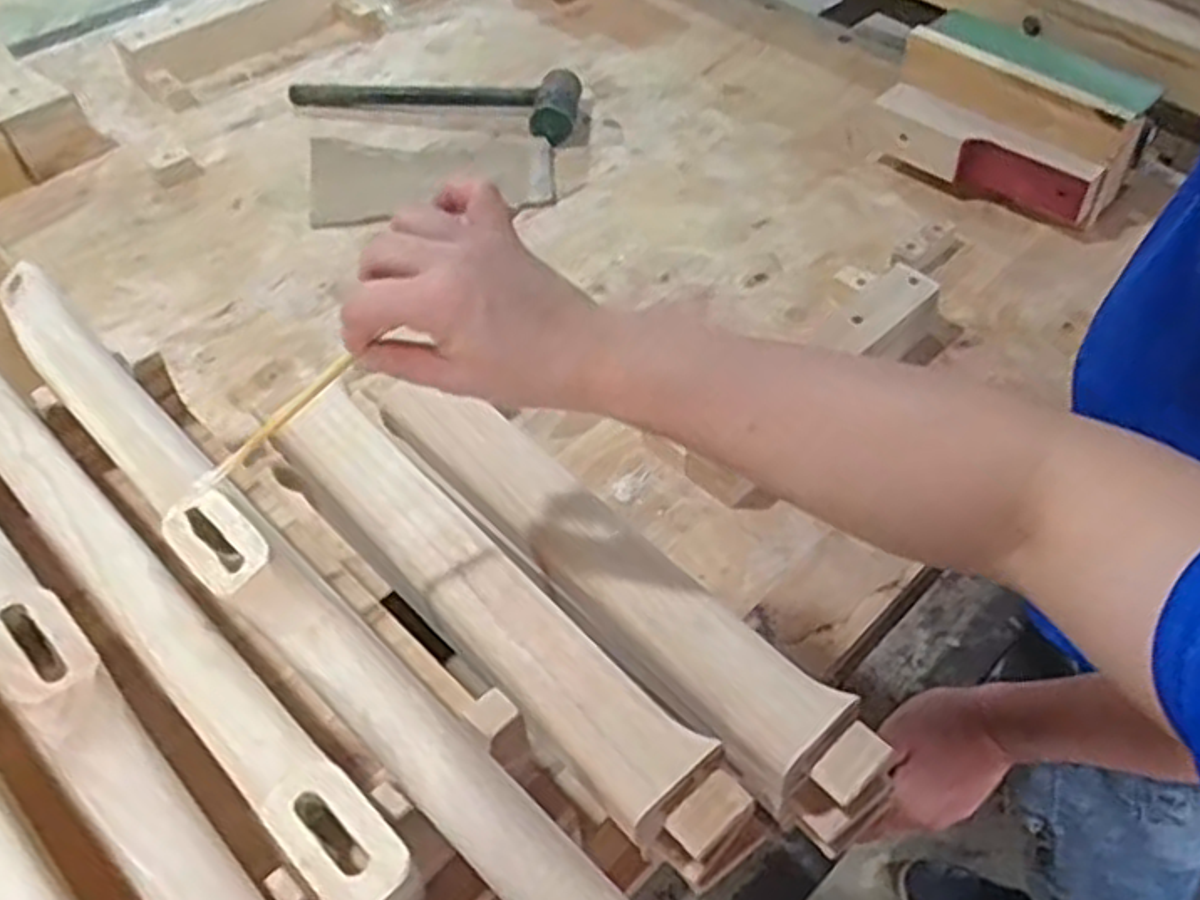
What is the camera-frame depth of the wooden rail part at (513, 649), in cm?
58.0
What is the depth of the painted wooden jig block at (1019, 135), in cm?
105.9
